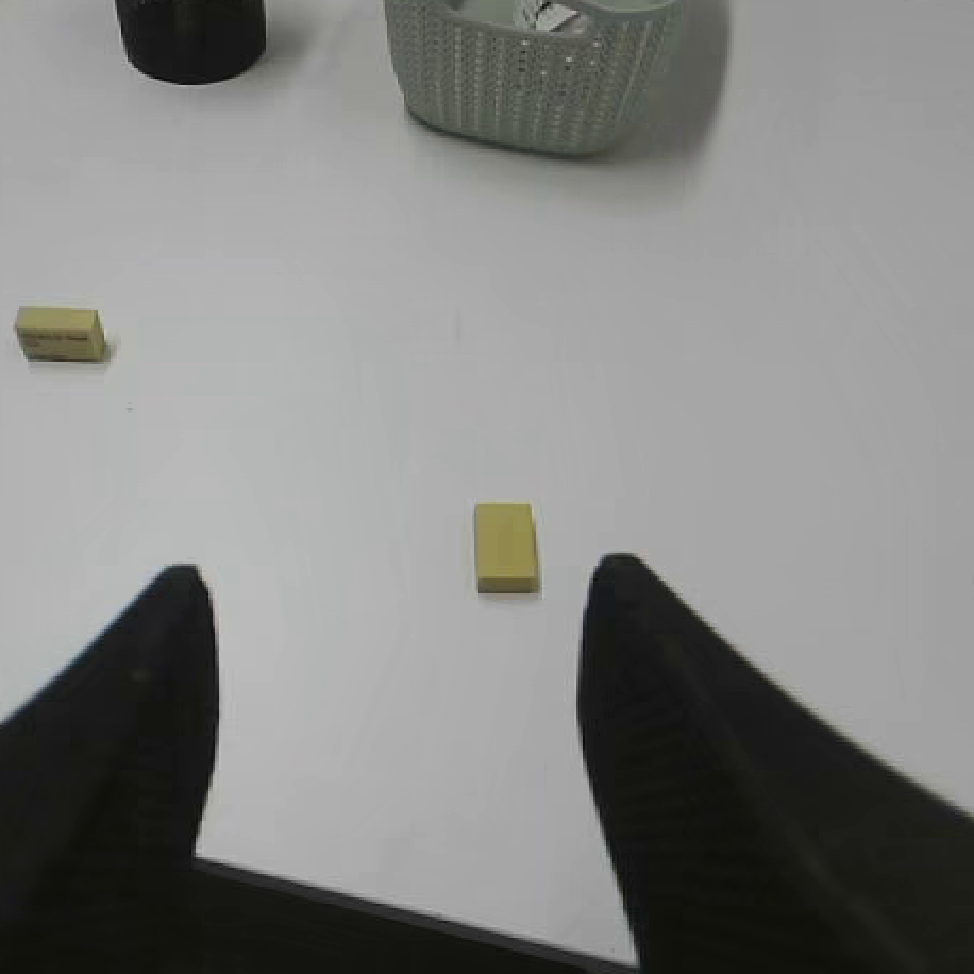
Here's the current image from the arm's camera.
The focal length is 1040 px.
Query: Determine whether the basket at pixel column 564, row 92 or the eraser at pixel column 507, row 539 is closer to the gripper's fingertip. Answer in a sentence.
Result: It's the eraser that's closer.
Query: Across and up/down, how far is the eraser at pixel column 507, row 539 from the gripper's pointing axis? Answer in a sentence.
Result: You'd move 1.6 inches right and 4.7 inches down.
